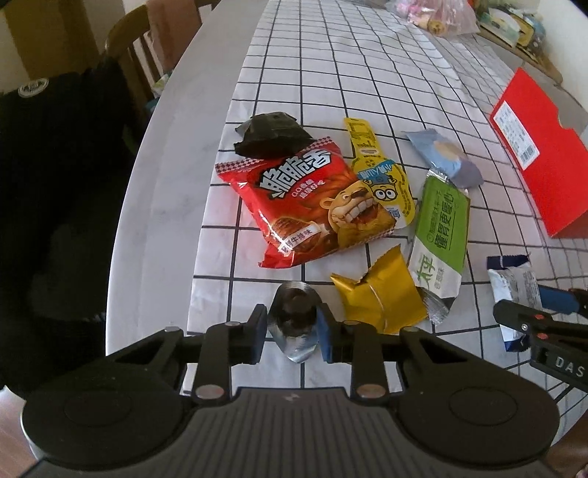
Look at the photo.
Q1. Is point (181, 116) nearer the camera than point (127, 120), or is it the reverse?
A1. point (181, 116)

Q2. I'd like to know the distance between point (185, 300) and point (296, 142).
A2. approx. 13.5 centimetres

Q3. Could you estimate how far point (463, 52) is from the camera?
A3. approx. 43.2 centimetres

Q4. Depth of point (185, 300) from the viewer?
A4. approx. 17.2 centimetres

